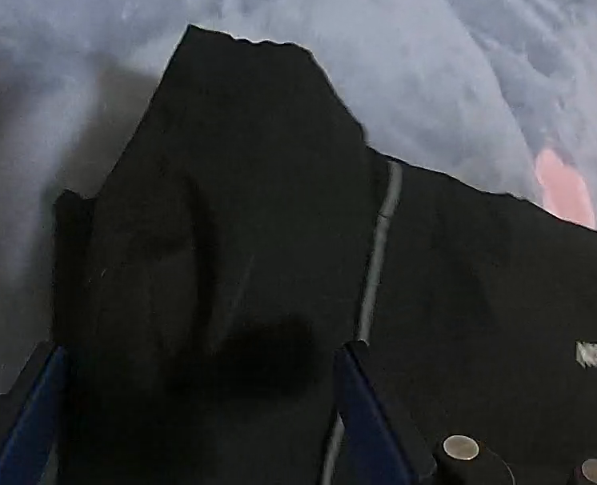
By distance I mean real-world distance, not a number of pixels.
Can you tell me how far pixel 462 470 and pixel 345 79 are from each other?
21.1 centimetres

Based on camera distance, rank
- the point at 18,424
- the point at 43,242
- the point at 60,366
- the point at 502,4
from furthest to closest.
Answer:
the point at 502,4 > the point at 43,242 > the point at 60,366 > the point at 18,424

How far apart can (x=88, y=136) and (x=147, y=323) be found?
0.245 feet

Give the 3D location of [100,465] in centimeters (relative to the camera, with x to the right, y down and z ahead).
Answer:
(-4.9, 5.9, 11.1)

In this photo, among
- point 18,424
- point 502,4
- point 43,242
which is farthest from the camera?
point 502,4

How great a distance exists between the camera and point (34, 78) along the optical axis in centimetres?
14.3

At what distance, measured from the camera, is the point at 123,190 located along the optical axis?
13.2cm

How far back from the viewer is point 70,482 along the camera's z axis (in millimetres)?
108

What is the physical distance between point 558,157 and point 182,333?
0.44 m

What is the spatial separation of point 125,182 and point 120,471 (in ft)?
0.26

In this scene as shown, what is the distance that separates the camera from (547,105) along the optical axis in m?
0.44

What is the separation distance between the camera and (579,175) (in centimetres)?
47.4

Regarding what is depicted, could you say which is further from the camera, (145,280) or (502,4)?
(502,4)

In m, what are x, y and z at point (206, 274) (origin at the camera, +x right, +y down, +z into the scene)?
(-0.024, 0.008, 0.127)

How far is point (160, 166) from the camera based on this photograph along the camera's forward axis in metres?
0.13

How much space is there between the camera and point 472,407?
15.6 cm

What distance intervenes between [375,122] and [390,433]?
197 millimetres

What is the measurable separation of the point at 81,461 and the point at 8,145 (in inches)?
3.99

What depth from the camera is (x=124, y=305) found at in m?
0.12

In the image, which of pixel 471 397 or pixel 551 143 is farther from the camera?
pixel 551 143

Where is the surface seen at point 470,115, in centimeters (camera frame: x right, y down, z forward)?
(12.5, -8.7, 32.8)

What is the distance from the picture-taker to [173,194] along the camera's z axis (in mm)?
131
